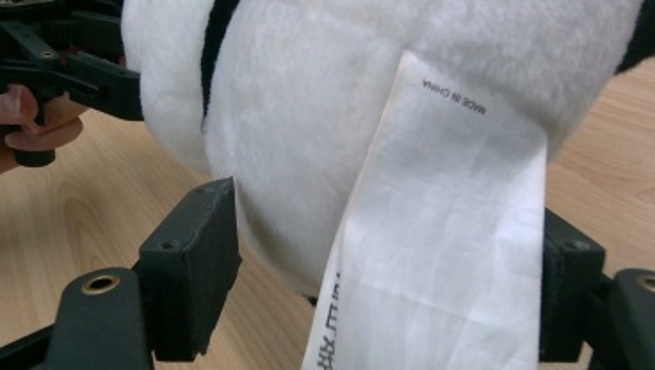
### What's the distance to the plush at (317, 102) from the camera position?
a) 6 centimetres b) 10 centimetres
b)

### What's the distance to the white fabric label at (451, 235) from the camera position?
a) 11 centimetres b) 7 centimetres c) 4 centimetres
b)

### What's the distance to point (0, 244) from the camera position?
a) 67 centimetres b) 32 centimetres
b)

